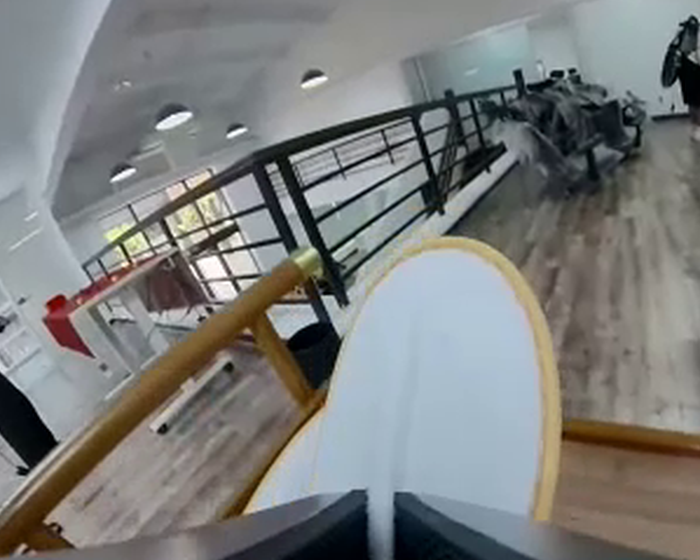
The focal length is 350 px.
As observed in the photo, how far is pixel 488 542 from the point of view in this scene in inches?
2.49

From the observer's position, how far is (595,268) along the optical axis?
4.952 feet

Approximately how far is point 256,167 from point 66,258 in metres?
4.481

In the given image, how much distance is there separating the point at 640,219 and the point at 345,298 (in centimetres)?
188.2

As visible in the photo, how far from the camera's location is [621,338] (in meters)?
1.050

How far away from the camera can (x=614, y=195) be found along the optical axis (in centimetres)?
221.7

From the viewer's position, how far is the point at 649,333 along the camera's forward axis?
1.002m

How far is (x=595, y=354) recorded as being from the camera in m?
1.045

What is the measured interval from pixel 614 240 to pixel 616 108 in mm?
1855

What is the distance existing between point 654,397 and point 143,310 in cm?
209.1

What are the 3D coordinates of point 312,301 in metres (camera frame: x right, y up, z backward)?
(-0.191, -0.105, -1.784)

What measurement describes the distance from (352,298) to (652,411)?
153.8 centimetres

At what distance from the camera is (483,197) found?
3.236 meters

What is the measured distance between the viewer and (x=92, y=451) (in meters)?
0.192

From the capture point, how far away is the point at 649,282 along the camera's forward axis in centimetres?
124.1

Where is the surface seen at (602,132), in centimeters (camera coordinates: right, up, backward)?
(233.2, 145.7, -276.0)

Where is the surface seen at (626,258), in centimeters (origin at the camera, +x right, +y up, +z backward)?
(137.0, 13.7, -146.8)
